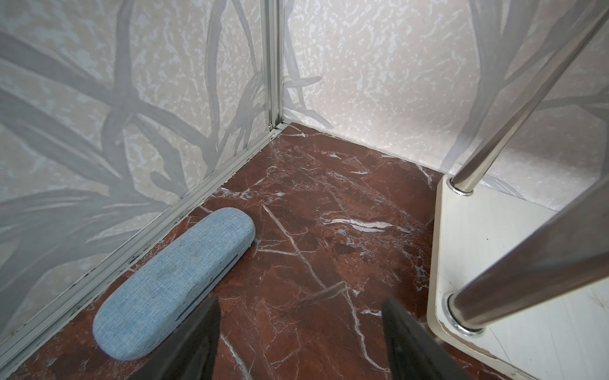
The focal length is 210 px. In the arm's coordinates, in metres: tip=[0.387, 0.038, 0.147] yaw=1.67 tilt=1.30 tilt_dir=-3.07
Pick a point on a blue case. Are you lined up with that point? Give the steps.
Blue case: at (174, 282)
Where the gripper would land if lowered vertically: (286, 375)
Offset right in the image ≈ -0.107 m
Offset up in the image ≈ 0.058 m
Image right, in the arm's axes = (cos(yaw), sin(yaw)) = (cos(1.67), sin(1.67)) = (-0.099, 0.995)
Image up, in the arm's axes = (-sin(yaw), cos(yaw)) = (-0.995, -0.099)
Move = offset right × image right + offset up × image up = -0.107 × (-0.099, 0.995) + 0.058 × (-0.995, -0.099) = (-0.047, -0.112) m
Target = tip + move = (0.387, 0.038) + (-0.047, -0.112) = (0.340, -0.074) m
Distance to move = √((-0.047)² + (-0.112)²) = 0.121 m
Lined up (within 0.02 m)? 0.121 ≥ 0.02, so no
